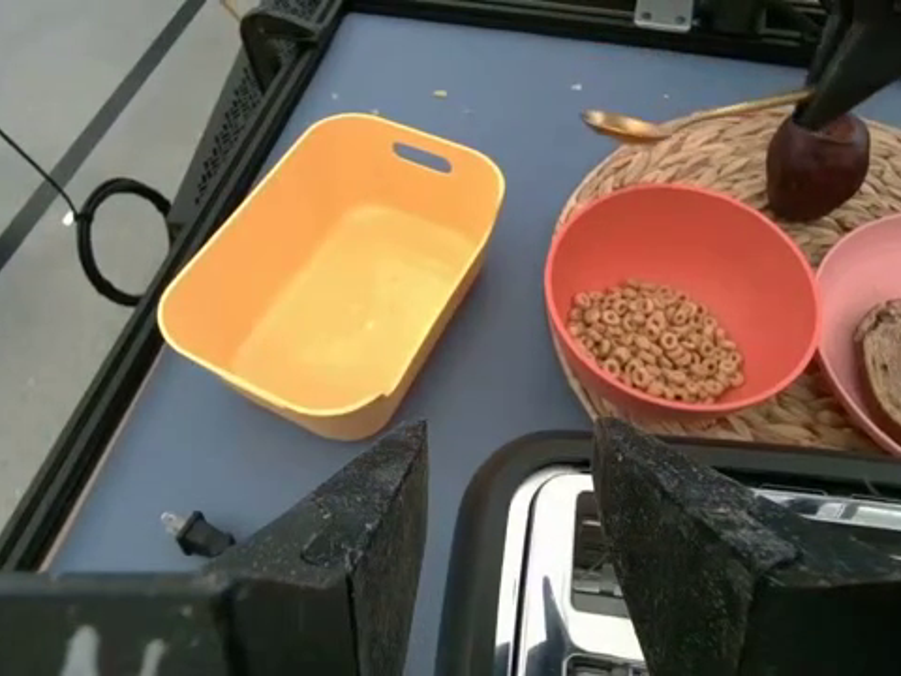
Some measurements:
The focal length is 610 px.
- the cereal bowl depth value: 15.2 in.
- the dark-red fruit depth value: 15.1 in.
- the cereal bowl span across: 5.8 in.
